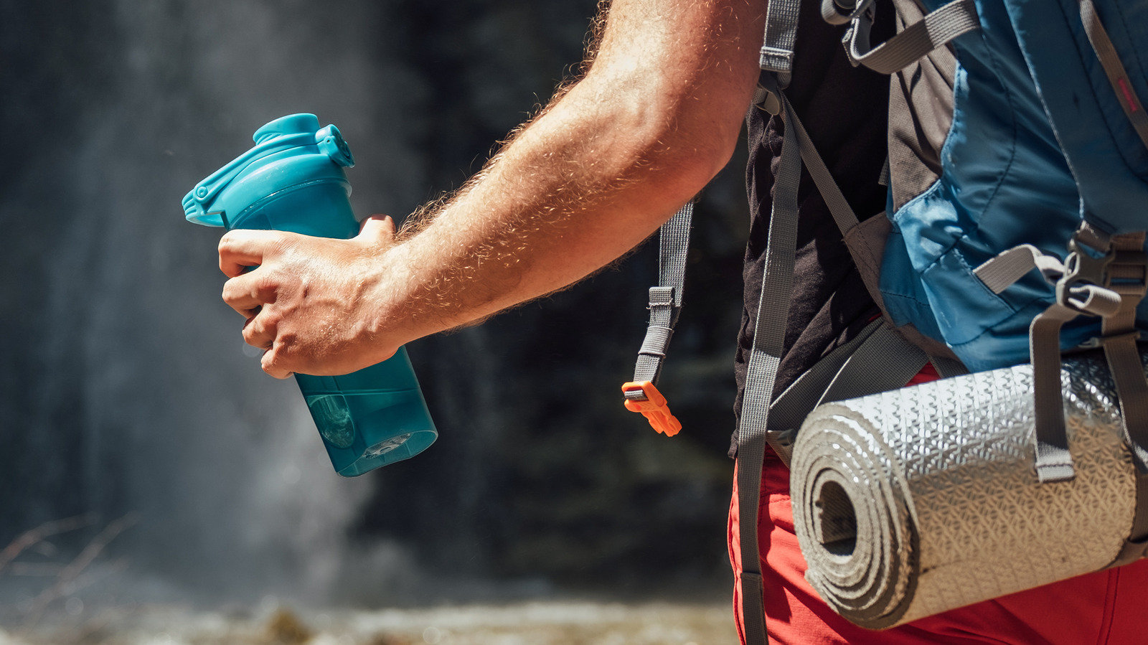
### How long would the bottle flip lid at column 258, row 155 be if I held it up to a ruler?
10.1 centimetres

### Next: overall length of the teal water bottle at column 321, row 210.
21.2 centimetres

